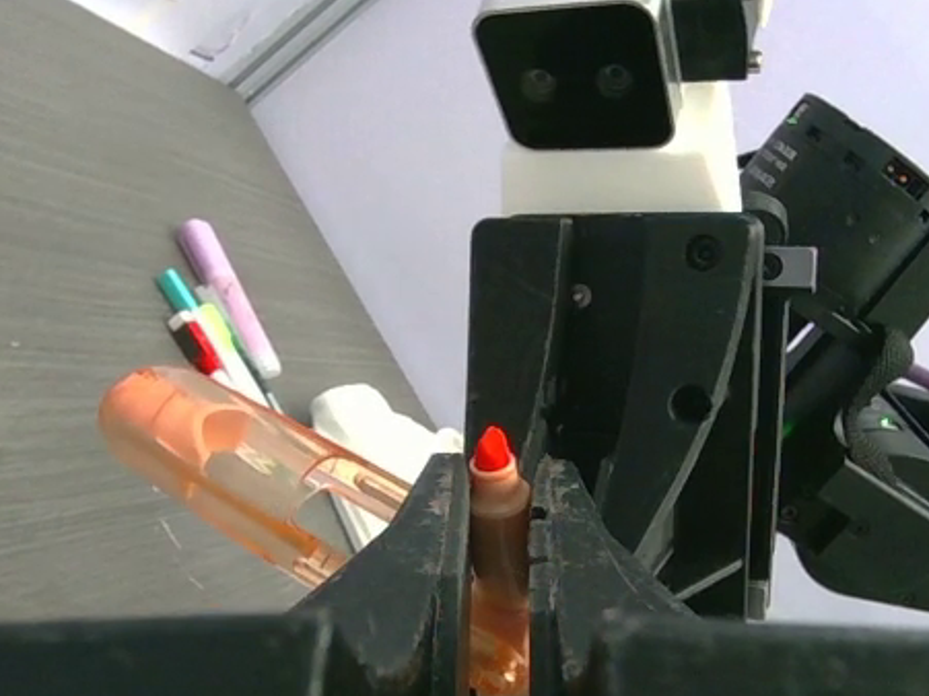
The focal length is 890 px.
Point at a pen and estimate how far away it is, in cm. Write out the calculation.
Pixel: (198, 239)
Edge pixels: (189, 221), (268, 378)
Apparent size = sqrt((268 - 189)^2 + (378 - 221)^2) = 176 px
Actual size: about 11.9 cm
Depth = focal length * actual size / apparent size = 890 * 11.9 / 176 = 60.2 cm
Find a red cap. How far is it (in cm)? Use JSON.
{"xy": [495, 445], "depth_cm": 13.2}
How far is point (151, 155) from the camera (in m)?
0.626
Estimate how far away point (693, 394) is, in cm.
17.7
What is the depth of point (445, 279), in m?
0.818
